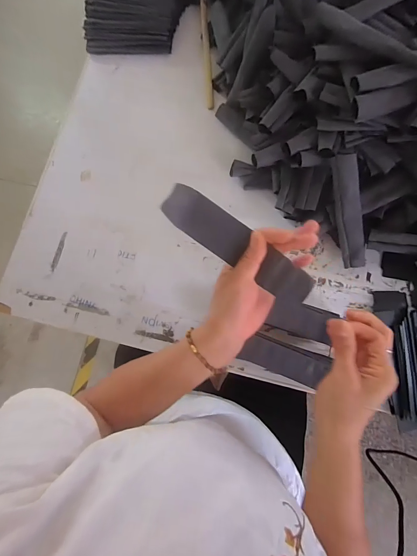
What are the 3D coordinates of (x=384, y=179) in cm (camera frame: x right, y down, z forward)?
(29.6, -16.5, 52.4)

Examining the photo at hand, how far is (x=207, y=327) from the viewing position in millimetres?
349

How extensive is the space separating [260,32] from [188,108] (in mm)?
185

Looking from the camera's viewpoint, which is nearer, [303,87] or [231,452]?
[231,452]

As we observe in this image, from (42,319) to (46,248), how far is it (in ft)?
0.45

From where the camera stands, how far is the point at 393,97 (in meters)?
0.46

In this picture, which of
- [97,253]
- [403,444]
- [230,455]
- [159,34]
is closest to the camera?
[230,455]

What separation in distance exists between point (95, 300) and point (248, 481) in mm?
413

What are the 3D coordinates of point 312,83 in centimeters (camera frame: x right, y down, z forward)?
(16.6, -31.2, 50.0)

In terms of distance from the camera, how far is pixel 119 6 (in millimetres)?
688

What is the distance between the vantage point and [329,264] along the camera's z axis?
578 mm

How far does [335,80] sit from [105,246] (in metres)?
0.49

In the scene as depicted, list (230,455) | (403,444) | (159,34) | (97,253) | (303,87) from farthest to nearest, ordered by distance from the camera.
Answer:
1. (403,444)
2. (159,34)
3. (97,253)
4. (303,87)
5. (230,455)

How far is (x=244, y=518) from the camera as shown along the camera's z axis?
0.27m

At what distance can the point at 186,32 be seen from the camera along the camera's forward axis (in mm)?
701

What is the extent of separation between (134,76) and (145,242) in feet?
1.22

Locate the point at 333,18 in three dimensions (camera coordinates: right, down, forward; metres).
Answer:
(0.191, -0.395, 0.475)

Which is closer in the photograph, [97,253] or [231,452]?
[231,452]

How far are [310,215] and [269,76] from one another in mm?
256

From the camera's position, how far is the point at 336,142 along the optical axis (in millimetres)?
513

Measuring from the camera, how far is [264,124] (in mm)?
531

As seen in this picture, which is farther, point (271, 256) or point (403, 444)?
point (403, 444)

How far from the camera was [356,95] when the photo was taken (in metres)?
0.47
